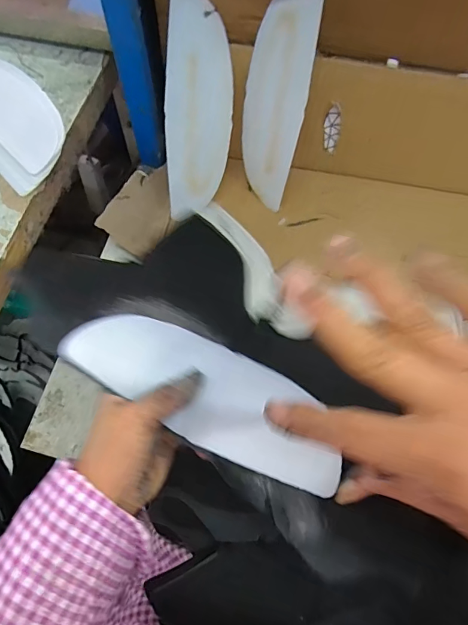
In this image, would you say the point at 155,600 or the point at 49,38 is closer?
the point at 155,600

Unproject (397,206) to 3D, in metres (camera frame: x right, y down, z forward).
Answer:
(0.197, -0.128, 0.533)

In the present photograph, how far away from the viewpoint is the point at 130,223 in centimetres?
51.8

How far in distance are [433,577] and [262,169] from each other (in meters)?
0.42

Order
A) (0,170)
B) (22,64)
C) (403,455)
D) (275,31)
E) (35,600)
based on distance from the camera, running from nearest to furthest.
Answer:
1. (403,455)
2. (35,600)
3. (275,31)
4. (0,170)
5. (22,64)

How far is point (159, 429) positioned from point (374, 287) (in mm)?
186

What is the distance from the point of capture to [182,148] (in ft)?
1.58

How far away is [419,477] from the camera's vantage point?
156 millimetres

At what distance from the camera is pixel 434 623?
332mm

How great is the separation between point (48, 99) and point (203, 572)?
21.66 inches

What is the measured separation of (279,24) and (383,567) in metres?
0.47

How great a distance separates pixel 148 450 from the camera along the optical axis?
0.29m

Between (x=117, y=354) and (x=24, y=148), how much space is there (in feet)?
1.03

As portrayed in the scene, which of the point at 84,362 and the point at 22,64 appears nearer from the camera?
the point at 84,362

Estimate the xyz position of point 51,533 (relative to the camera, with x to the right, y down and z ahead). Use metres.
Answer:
(-0.116, 0.140, 0.259)

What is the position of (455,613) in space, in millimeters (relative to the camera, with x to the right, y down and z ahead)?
(171, 233, 326)

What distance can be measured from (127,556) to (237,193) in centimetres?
40.5

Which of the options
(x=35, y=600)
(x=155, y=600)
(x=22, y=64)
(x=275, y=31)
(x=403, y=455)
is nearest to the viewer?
(x=403, y=455)

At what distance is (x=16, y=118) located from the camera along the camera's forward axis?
504 millimetres

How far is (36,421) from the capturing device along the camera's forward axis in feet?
1.39

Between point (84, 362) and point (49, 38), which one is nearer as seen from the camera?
point (84, 362)

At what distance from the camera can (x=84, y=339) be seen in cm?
29.1

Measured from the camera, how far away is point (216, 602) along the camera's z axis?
35.4 centimetres
